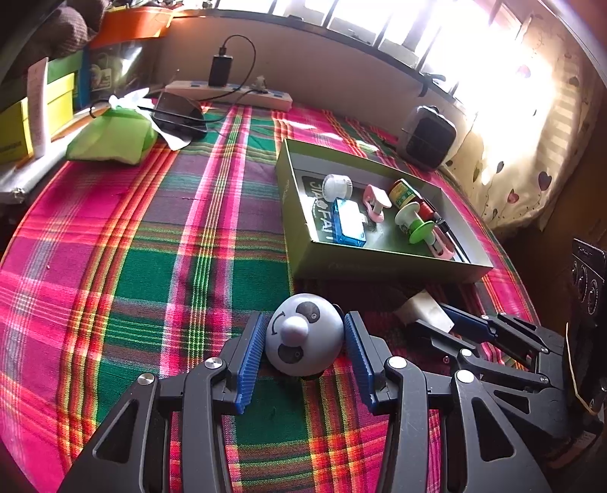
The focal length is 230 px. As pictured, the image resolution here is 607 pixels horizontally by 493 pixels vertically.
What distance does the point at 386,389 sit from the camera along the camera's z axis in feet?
0.22

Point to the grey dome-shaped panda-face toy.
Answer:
(302,333)

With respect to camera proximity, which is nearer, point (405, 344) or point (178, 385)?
point (178, 385)

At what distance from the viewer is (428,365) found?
0.14 m

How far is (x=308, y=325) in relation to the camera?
4.32 inches

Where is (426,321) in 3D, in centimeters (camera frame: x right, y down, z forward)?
(8.5, 4.4, 14.1)

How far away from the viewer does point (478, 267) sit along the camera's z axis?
0.637ft

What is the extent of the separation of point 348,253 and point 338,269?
0.02 metres

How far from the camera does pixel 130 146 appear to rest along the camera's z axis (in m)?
0.16

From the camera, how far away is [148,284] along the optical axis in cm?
11.7

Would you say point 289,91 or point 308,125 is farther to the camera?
point 289,91

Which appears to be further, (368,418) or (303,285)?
(303,285)

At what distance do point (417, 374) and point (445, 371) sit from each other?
0.11 meters

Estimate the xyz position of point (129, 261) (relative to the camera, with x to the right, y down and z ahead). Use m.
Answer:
(-0.111, 0.002, 0.120)

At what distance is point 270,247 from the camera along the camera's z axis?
16.4 centimetres

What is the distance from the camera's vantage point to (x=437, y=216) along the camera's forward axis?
0.25 meters

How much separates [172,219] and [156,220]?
13 millimetres

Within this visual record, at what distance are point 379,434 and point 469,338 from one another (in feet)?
0.33
